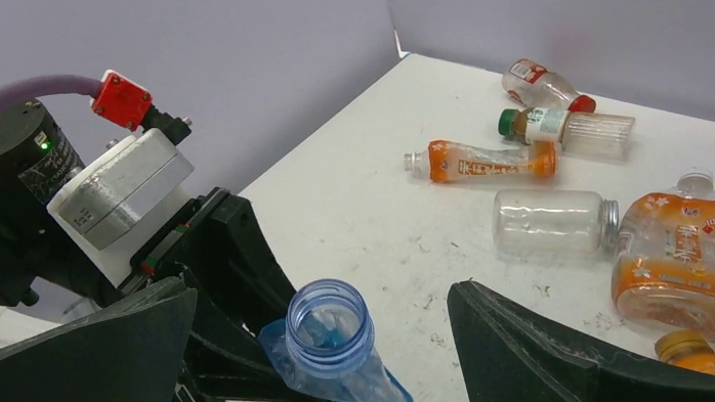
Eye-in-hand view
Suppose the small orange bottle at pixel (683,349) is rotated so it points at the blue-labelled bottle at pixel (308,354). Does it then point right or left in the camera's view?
left
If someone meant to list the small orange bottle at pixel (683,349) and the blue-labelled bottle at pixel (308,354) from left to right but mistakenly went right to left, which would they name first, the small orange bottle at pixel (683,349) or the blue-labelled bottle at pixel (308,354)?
the small orange bottle
